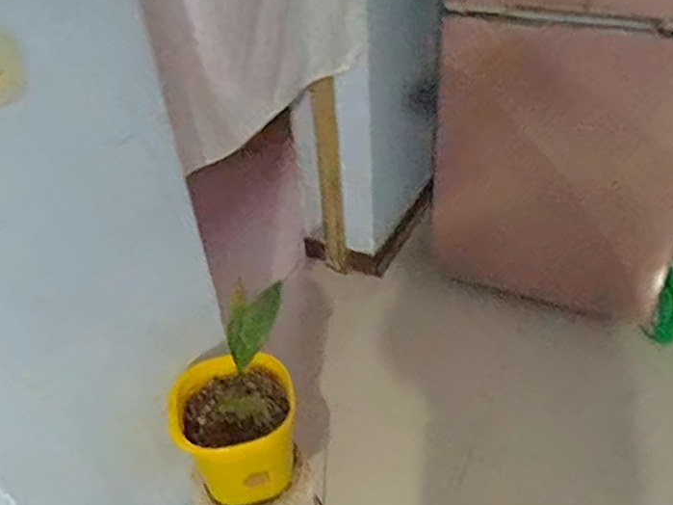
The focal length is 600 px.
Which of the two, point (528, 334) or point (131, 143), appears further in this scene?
point (528, 334)

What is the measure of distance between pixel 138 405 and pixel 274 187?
1113 millimetres

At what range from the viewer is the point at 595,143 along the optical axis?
5.805 feet

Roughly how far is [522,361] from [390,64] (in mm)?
1125

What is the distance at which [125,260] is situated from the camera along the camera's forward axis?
107.0 cm

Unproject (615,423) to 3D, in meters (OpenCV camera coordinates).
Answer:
(0.995, 0.609, 2.091)

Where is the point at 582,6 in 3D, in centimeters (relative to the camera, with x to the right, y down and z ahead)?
(66.4, -66.3, 160.9)

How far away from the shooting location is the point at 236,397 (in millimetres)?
1187

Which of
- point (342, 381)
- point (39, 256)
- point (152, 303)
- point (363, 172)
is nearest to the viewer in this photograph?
point (39, 256)

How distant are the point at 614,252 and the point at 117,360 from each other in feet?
5.19

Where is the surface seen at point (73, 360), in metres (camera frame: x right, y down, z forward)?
(-0.444, 0.184, 1.017)

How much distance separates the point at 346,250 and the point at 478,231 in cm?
50.2

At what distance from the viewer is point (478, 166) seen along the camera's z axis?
188.3 cm

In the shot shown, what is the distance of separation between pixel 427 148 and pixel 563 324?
796 millimetres

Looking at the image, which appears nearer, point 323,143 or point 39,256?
point 39,256

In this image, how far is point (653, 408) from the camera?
2054 millimetres

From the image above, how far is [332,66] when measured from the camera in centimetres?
174.2

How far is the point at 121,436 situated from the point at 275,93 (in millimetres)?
959

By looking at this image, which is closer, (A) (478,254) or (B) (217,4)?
(B) (217,4)

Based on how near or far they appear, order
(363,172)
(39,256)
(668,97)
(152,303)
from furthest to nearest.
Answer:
(363,172) → (668,97) → (152,303) → (39,256)

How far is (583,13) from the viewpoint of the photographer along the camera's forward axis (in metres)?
1.58

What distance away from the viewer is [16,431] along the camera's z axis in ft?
3.03

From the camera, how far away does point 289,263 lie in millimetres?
2310
